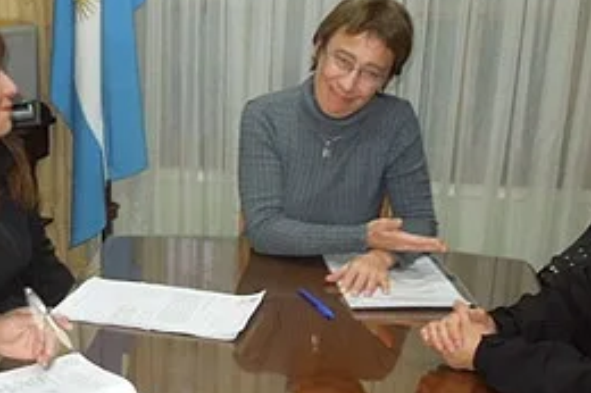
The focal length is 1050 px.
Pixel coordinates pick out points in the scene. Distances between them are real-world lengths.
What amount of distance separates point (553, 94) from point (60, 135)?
1.57 m

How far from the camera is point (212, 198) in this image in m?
3.50

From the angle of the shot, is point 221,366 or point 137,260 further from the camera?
point 137,260

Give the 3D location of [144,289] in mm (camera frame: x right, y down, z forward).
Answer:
(-269, 166, 1843)

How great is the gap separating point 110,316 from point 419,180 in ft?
3.09

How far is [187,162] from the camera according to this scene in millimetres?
3477

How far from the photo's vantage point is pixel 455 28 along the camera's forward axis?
10.8 feet

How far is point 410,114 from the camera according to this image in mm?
2443

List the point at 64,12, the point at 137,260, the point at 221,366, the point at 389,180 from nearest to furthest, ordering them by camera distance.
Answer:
the point at 221,366 → the point at 137,260 → the point at 389,180 → the point at 64,12

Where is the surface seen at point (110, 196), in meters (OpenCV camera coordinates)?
(-0.62, 0.00, 3.47)

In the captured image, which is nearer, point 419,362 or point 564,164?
point 419,362

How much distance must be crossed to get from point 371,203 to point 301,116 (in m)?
0.26

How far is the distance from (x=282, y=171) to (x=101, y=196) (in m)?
1.12

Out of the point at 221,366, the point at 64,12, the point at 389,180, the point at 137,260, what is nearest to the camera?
the point at 221,366

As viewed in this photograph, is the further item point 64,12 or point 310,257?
point 64,12

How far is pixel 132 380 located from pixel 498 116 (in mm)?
2107

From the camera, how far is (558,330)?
5.81ft

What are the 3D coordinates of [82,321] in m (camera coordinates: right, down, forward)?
(-0.35, 0.20, 1.68)

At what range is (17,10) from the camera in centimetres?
322

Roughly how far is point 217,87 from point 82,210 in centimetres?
59

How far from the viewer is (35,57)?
3.14m

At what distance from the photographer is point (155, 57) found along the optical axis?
3371 millimetres

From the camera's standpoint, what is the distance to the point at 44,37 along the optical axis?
331 centimetres
